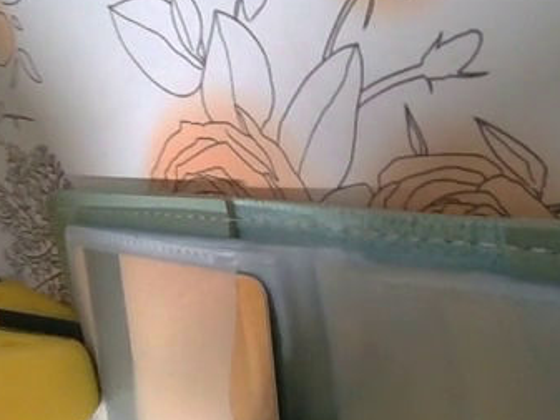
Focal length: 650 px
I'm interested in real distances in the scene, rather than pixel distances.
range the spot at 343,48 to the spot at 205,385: 6 cm.
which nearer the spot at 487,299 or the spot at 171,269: The spot at 487,299.
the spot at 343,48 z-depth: 8 cm.
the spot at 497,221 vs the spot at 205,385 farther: The spot at 205,385.
